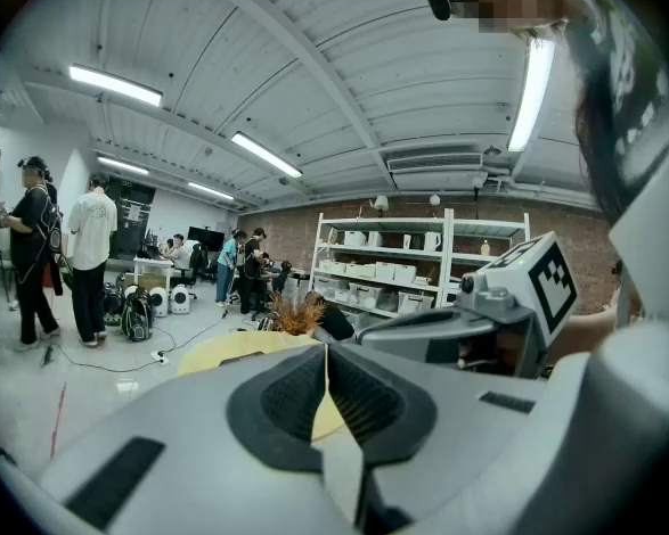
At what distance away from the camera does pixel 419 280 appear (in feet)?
6.599

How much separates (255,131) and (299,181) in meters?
1.518

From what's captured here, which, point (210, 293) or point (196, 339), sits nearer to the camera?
point (196, 339)

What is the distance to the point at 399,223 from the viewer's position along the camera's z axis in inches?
87.52

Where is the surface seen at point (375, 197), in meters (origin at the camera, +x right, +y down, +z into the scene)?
(0.761, -1.281, 2.973)

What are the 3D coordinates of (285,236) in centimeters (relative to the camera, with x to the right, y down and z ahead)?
(-124.1, -79.6, 419.6)

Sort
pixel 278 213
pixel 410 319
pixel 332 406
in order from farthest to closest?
pixel 278 213 → pixel 332 406 → pixel 410 319

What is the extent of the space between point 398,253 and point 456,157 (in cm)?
146.8

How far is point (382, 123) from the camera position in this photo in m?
1.694

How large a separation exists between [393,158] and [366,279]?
175.2 centimetres

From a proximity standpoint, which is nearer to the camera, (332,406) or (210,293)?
(332,406)

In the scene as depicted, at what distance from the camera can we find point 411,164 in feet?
6.632

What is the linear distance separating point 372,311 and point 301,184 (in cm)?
297.9

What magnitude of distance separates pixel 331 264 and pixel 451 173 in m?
2.201

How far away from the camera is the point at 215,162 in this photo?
2.771m

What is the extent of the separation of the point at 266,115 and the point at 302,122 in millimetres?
490

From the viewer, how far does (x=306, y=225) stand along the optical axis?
12.781 ft

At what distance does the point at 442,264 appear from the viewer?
6.022 feet

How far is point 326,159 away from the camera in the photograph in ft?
8.194

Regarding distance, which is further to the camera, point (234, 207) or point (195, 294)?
point (234, 207)

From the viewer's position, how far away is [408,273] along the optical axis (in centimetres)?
211.2

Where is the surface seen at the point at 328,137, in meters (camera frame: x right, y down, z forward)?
(-0.061, -1.828, 2.043)

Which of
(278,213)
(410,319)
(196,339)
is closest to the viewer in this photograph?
(410,319)
